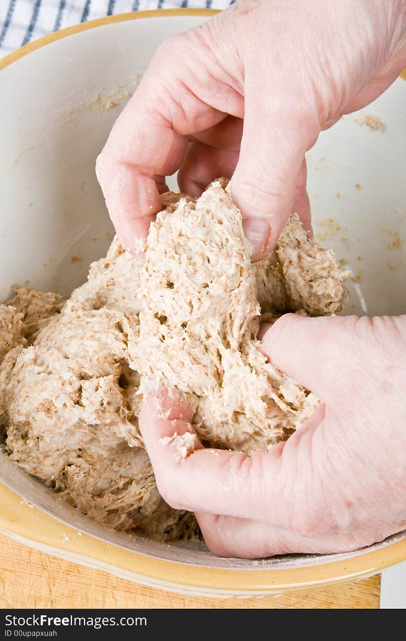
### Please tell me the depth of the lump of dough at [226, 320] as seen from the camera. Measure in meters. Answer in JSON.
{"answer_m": 0.383}

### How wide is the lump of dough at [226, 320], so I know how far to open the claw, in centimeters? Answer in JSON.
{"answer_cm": 9.2}

